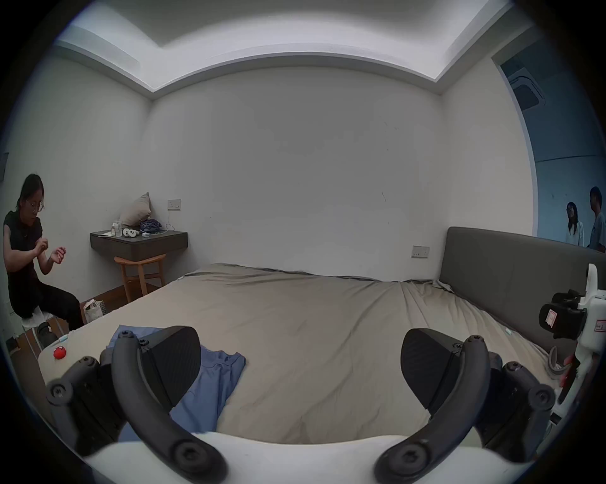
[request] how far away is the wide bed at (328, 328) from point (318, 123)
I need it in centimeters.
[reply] 138.0 cm
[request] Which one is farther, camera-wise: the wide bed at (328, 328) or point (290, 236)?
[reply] point (290, 236)
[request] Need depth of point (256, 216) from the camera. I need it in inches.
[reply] 52.8 in
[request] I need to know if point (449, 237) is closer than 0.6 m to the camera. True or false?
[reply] false
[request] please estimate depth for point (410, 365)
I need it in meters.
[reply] 0.068 m
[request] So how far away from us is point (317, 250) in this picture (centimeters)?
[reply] 134.4 cm
